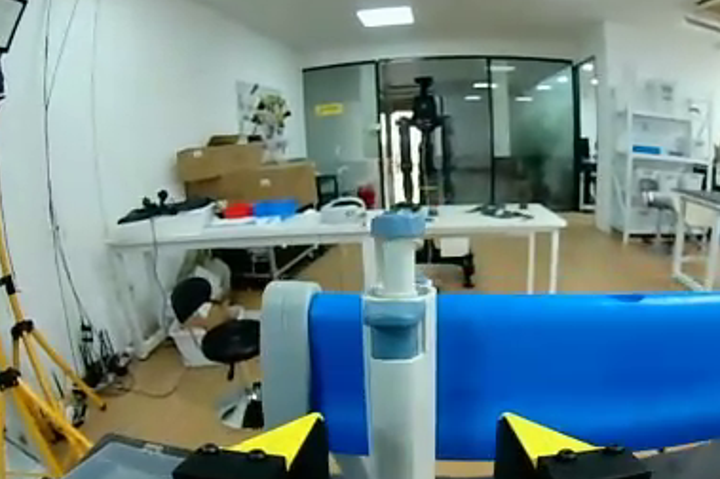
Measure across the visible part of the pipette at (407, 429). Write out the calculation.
True size ≈ 2.2 cm
Edges: (369, 431), (434, 429)
Size in the image = √((434 − 369)² + (431 − 429)²) = 65 px
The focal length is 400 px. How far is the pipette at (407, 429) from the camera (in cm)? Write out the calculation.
Depth = focal length × true size / size in the image = 400 × 2.2 / 65 = 13.5 cm
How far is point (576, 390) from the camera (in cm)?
14.6
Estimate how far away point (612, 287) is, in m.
2.788
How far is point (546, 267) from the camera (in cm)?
337.4
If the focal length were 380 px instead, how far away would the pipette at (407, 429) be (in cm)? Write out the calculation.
Depth = focal length × true size / size in the image = 380 × 2.2 / 65 = 12.9 cm
